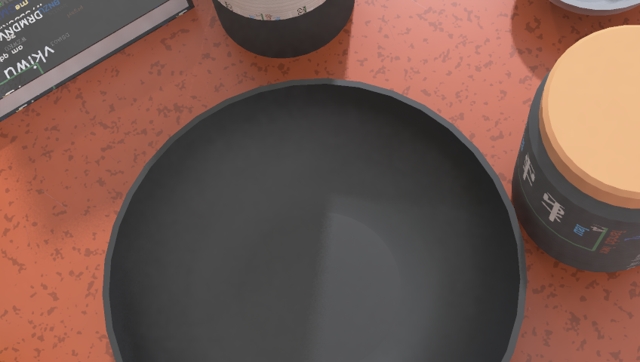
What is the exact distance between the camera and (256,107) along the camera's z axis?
46.4cm

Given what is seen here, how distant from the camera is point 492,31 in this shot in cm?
50.6

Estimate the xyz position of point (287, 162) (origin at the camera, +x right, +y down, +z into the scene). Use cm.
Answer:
(-1.6, -0.9, 47.7)

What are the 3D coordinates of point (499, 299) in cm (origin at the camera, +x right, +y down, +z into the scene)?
(7.9, 5.2, 42.6)

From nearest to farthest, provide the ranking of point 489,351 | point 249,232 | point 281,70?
point 489,351, point 249,232, point 281,70

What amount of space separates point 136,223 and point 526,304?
18.5 cm

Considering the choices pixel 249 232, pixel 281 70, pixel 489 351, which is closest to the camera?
pixel 489 351

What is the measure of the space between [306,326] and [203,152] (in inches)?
3.77

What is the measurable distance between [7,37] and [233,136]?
0.458 ft

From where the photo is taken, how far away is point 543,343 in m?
0.447

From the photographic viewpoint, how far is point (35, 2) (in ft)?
1.689

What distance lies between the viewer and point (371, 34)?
511 mm

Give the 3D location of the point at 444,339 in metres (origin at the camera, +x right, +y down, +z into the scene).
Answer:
(0.057, 0.072, 0.440)

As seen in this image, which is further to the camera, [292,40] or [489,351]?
[292,40]

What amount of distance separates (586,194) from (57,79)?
0.283m

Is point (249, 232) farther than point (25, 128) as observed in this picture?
No

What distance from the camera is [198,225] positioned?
469mm

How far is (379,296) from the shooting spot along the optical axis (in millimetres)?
457

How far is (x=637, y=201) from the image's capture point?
36.8 cm

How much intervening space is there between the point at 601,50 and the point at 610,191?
0.193ft

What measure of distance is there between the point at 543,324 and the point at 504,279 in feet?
0.130

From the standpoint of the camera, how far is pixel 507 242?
1.405 feet

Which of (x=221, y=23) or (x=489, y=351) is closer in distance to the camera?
(x=489, y=351)
